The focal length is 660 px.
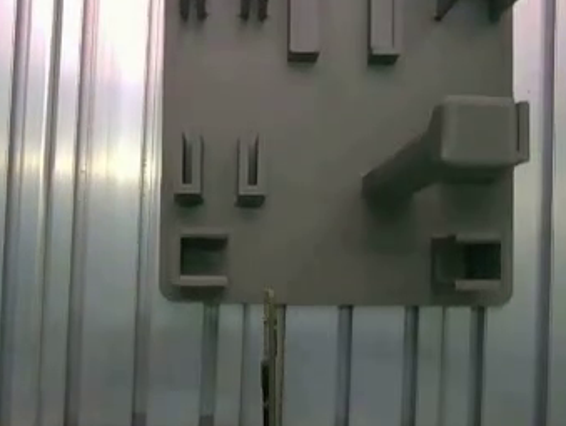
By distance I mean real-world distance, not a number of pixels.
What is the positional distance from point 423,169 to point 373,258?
0.375ft

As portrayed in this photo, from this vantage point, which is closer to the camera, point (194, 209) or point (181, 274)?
point (181, 274)

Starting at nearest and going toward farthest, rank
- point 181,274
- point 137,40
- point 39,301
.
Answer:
point 181,274 < point 39,301 < point 137,40

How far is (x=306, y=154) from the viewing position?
1.293 ft

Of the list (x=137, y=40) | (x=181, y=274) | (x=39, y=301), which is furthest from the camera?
(x=137, y=40)

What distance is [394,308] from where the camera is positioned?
39.5 centimetres

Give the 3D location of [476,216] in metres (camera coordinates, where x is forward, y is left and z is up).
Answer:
(0.399, -0.113, -0.003)

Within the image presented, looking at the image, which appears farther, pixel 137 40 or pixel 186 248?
pixel 137 40

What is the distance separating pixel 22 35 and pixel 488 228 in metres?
0.299

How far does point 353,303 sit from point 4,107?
0.236 meters

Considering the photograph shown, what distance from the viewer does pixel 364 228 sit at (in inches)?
15.48

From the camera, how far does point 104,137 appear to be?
391mm

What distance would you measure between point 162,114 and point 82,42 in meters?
0.065

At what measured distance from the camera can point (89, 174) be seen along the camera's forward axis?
388mm

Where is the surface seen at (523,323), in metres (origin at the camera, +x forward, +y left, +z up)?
(0.402, -0.143, -0.066)

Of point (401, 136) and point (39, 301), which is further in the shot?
point (401, 136)

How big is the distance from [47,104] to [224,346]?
17.8cm

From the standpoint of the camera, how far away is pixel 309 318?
390 millimetres

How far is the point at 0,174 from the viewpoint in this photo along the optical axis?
382 mm

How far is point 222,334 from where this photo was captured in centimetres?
38.4

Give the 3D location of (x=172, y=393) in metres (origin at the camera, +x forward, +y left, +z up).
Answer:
(0.377, 0.064, -0.105)

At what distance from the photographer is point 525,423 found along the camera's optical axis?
39.4cm

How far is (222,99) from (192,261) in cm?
9.9
